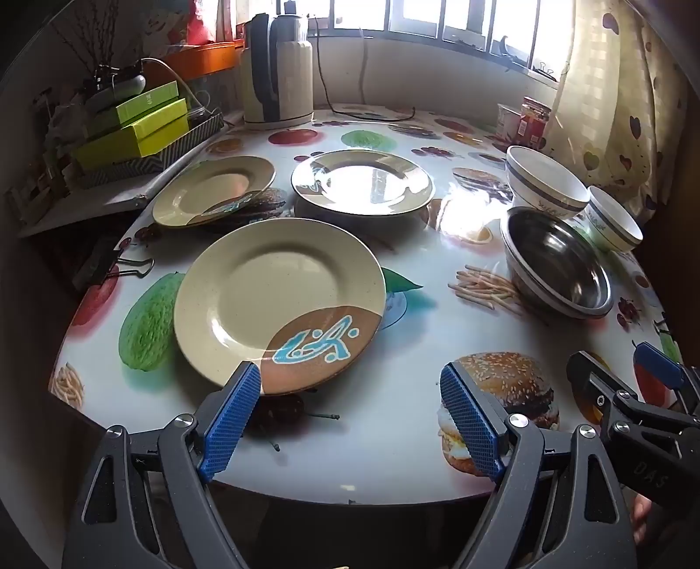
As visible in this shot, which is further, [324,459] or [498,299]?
[498,299]

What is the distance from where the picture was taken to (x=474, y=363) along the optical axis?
6.26 inches

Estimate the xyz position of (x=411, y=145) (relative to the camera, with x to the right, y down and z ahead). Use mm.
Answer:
(102, -239, 380)

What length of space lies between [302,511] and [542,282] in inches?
8.17

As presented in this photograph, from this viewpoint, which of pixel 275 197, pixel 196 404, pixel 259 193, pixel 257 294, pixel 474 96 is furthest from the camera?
pixel 474 96

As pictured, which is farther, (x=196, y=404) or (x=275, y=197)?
(x=275, y=197)

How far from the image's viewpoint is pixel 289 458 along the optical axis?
12.3cm

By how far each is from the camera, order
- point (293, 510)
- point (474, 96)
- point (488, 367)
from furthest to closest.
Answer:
point (474, 96)
point (488, 367)
point (293, 510)

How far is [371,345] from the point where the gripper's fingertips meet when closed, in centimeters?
3.9

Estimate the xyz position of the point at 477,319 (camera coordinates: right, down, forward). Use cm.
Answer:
(9.4, 1.9, 18.0)

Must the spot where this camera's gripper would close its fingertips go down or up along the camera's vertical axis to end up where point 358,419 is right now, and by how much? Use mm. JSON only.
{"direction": "down", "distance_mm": 35}

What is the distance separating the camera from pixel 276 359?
152 millimetres

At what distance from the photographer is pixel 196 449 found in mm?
61

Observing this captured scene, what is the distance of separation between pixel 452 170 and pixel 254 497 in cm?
41.2

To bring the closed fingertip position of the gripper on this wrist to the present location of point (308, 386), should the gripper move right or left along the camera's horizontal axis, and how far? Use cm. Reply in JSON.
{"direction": "left", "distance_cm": 2.1}

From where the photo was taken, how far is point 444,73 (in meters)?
0.503

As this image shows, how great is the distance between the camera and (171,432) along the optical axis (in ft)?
0.197

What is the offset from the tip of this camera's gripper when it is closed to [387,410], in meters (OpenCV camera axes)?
(0.022, 0.031, 0.011)

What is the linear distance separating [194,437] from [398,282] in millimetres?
170

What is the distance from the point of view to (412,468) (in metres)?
0.120

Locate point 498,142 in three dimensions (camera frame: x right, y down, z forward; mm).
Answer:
(345, -347, 476)

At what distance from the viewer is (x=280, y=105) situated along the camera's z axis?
0.395 meters

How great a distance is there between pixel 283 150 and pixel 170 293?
273 mm

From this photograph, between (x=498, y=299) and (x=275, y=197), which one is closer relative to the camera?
(x=498, y=299)

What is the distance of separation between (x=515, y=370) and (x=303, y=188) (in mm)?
242

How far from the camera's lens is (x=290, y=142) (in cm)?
37.5

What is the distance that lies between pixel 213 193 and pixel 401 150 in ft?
0.904
